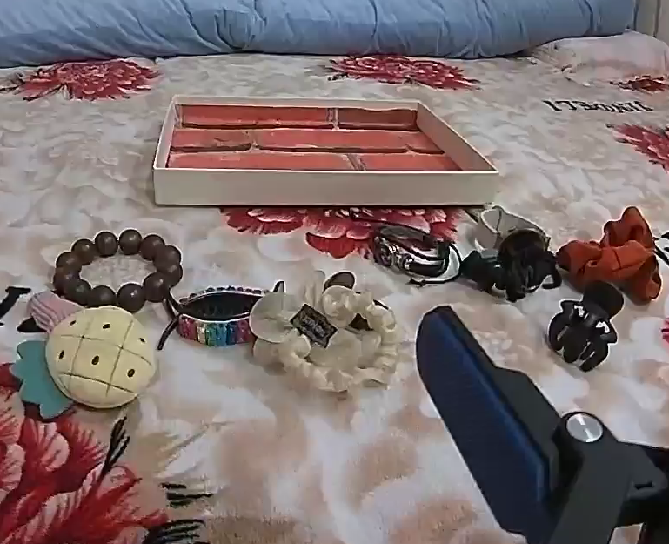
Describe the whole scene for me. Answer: Bracelets and hair accessories are spread out on a light fabric with a red floral pattern. Behind them is a shallow open box, and a blue fabric bundle lies across the back. A black and blue gripper finger reaches in from the lower right.
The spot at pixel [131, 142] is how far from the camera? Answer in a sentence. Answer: The distance from the camera to the spot at pixel [131, 142] is 57.9 cm.
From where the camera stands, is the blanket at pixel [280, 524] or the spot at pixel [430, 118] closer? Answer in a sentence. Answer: Of the blanket at pixel [280, 524] and the spot at pixel [430, 118], the camera is closer to the blanket at pixel [280, 524].
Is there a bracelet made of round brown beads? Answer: Yes, on the left side.
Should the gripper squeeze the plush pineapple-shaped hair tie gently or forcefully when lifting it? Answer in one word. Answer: Gently
